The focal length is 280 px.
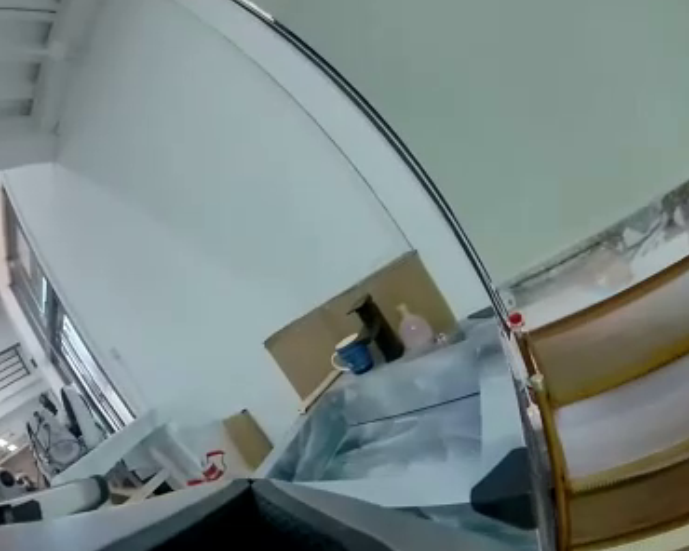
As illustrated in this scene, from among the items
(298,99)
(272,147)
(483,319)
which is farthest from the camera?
(272,147)

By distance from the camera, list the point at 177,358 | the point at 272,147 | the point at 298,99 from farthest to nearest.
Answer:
the point at 177,358 → the point at 272,147 → the point at 298,99

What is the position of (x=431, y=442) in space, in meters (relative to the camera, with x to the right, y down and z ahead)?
(0.200, 0.332, 0.533)

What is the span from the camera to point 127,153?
1.012 metres

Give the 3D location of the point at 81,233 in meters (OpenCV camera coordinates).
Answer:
(-1.611, -0.379, 1.316)

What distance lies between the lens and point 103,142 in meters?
1.048

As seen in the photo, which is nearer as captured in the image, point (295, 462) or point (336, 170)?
point (295, 462)

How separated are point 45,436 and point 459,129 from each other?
2137 mm

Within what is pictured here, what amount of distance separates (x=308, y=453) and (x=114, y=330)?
171.2 cm

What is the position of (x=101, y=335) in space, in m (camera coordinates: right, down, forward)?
(-1.804, 0.372, 1.563)

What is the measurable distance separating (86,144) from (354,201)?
1.481m

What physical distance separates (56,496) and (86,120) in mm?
1785

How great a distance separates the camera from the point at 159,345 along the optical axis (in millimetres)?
1285

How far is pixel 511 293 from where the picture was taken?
2.821 ft

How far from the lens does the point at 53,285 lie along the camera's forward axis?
5.705ft

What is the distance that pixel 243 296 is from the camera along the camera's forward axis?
3.252ft

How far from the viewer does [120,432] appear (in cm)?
86.9

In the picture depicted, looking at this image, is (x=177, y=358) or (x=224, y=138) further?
(x=177, y=358)

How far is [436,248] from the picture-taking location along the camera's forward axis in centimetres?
72.4

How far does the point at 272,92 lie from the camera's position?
0.776 m

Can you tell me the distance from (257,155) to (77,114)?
1294 millimetres

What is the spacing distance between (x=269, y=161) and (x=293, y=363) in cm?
67.7
